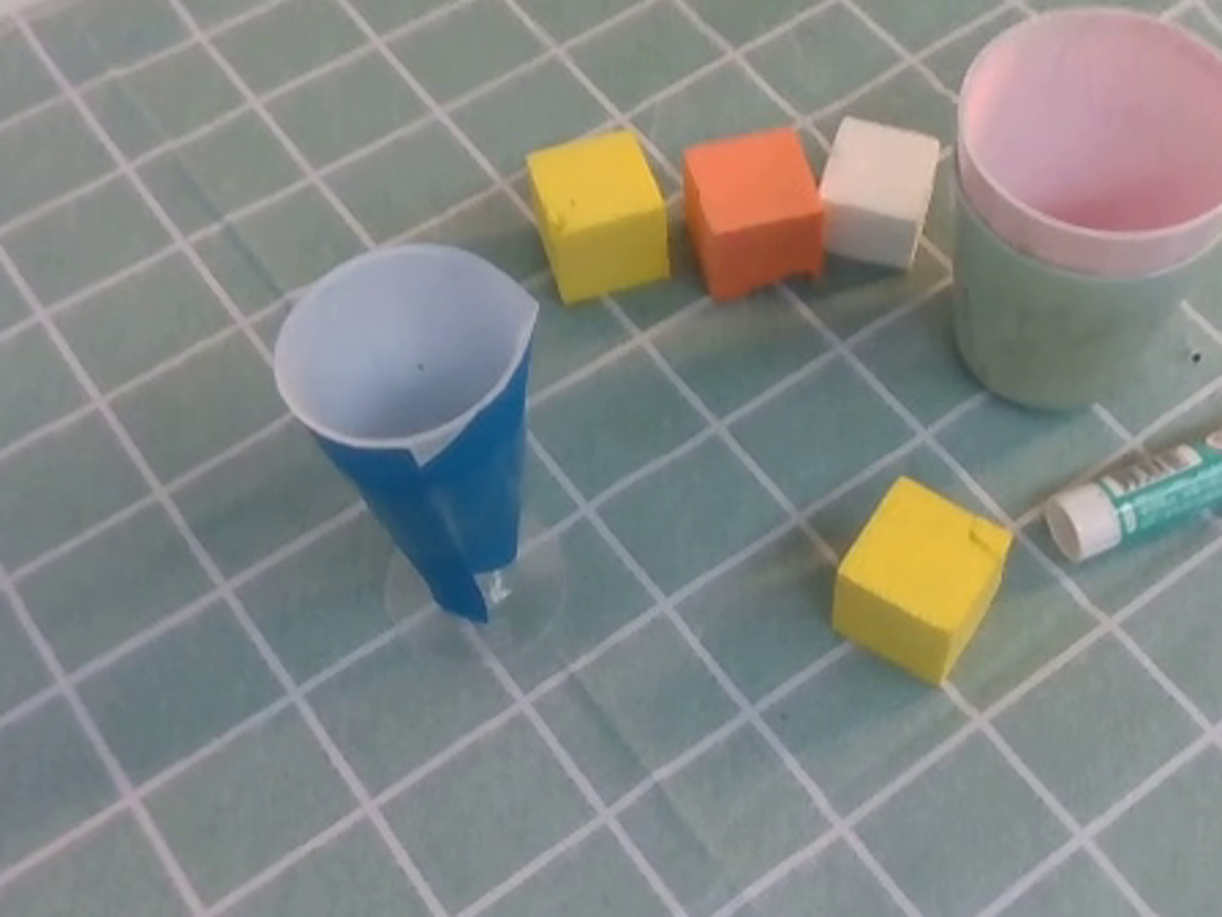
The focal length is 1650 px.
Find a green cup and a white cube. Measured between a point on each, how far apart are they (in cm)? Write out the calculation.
Green cup: pixel (1051, 317), depth ≈ 43.9 cm
White cube: pixel (880, 197), depth ≈ 50.8 cm
Difference across the image ≈ 5.8 cm
Depth difference = 50.8 - 43.9 = 6.9 cm
Straight-line distance = √(difference across the image² + depth difference²) = √(5.8² + 6.9²) = 9.0 cm
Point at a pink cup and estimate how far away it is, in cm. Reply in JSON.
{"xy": [1106, 140], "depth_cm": 46.8}
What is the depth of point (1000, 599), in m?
0.466
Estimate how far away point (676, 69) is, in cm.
57.5
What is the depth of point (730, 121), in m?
0.562
